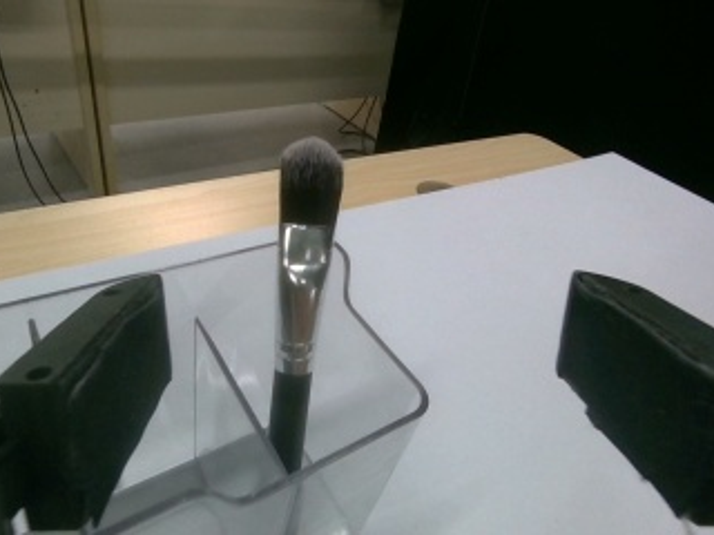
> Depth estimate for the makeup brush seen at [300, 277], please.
14.1 centimeters
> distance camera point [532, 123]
123.4 centimeters
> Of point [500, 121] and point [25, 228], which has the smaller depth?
Point [25, 228]
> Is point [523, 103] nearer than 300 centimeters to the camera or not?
Yes
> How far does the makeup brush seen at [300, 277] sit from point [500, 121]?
130.2 centimeters
